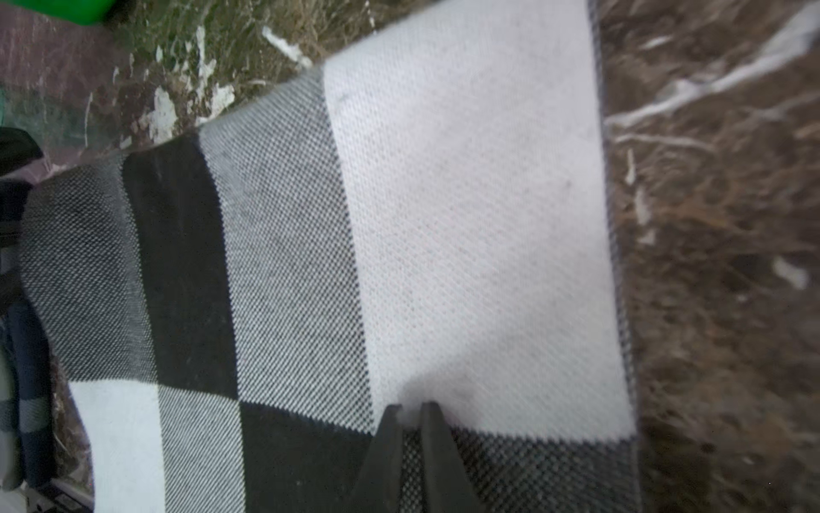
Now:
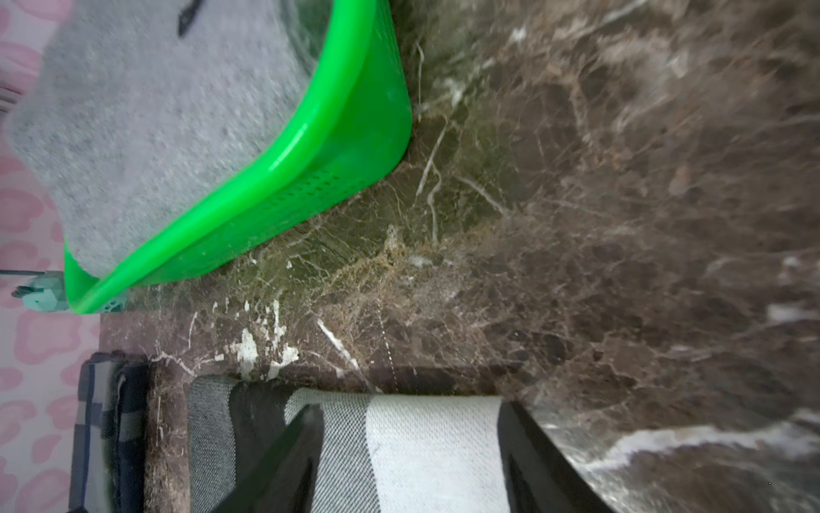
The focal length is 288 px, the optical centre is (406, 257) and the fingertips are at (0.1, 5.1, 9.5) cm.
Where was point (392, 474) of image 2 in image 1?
[368, 142]
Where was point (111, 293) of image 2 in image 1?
out of view
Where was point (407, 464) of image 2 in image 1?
[395, 110]
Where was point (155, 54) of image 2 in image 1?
out of view
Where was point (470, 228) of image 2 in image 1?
out of view
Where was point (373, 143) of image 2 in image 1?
out of view
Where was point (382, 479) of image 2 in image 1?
[351, 158]
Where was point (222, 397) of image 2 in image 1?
[113, 170]
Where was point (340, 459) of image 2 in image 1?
[283, 155]
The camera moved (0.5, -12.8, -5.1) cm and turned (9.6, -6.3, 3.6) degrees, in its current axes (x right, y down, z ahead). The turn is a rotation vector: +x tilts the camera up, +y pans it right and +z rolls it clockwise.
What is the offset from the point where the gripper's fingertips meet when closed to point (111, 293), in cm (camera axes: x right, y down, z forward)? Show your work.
Match in image 1: out of view, so can't triangulate
Depth by eye ≈ 19.7 cm
Right of the camera ≈ -20.3 cm
Down from the camera ≈ 2.3 cm
From the fingertips = (right, down, depth) - fingertips = (-20.3, 2.3, 19.7) - (0.1, 5.1, 9.5) = (-20.4, -2.8, 10.2) cm
If I closed now, would that point be between the fingertips? no
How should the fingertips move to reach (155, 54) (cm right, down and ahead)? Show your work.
Match in image 1: out of view, so can't triangulate
Depth by eye ≈ 18.5 cm
Right of the camera ≈ -16.2 cm
Down from the camera ≈ -12.2 cm
From the fingertips = (right, down, depth) - fingertips = (-16.2, -12.2, 18.5) - (0.1, 5.1, 9.5) = (-16.3, -17.3, 9.0) cm
If I closed now, would that point be between the fingertips? no
